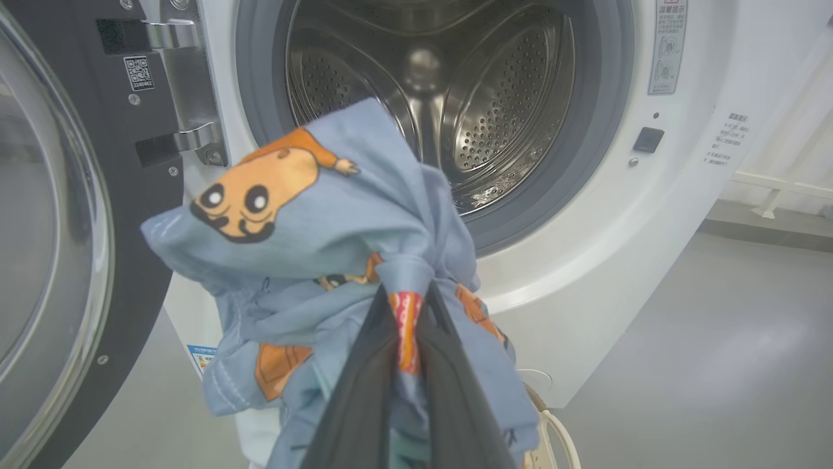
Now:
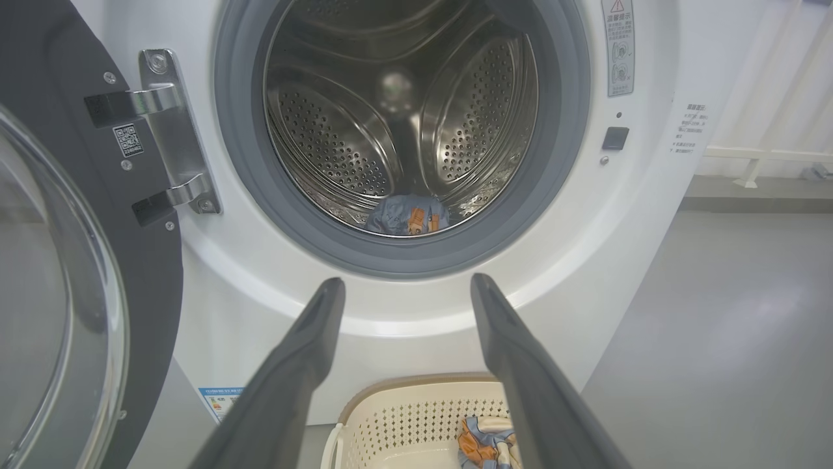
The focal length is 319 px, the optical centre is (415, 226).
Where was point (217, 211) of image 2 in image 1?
[225, 164]
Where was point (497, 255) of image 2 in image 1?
[506, 248]
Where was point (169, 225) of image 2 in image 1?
[172, 171]
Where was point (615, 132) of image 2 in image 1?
[649, 133]
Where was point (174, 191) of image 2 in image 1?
[181, 136]
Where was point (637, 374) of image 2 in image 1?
[628, 389]
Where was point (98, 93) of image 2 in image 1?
[112, 18]
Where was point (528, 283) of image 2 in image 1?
[533, 281]
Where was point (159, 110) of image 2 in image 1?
[175, 47]
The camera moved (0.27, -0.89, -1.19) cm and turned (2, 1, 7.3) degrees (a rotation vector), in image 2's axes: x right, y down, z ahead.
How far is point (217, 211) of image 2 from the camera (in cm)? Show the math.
In image 1: (225, 164)
Lens distortion: small
Corrected for the turn = (225, 164) rotated by (-2, -1, -7.3) degrees = (213, 200)
Parallax in y = 200 - 211 = -11 px
Pixels from centre = 200 - 226 = -26 px
Depth = (focal length · move down - pixels from centre · move ahead) / parallax = (319 · (-0.89) - (-26) · (-1.19)) / (-11) = (-283.91 - 30.94) / (-11) = -314.85 / (-11) = 28.6 cm
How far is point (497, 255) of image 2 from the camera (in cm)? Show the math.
In image 1: (506, 248)
Lens distortion: small
Corrected for the turn = (506, 248) rotated by (-2, -1, -7.3) degrees = (503, 248)
Parallax in y = 248 - 255 = -7 px, too small to triangulate
Depth by eye ≈ 34.9 cm
